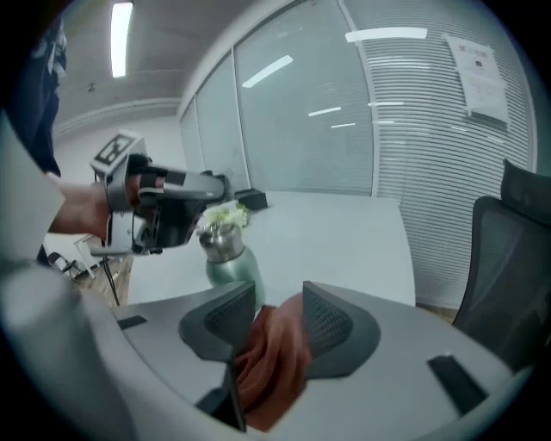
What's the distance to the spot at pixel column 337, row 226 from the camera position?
It's 39.6 centimetres away.
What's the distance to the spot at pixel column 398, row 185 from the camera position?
It's 54.5 centimetres away.
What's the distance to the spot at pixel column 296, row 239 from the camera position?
It's 35.8 centimetres away.
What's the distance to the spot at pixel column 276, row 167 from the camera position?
It's 102.3 centimetres away.
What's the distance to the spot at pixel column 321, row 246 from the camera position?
It's 31.6 centimetres away.
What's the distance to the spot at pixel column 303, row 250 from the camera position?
It's 31.3 centimetres away.
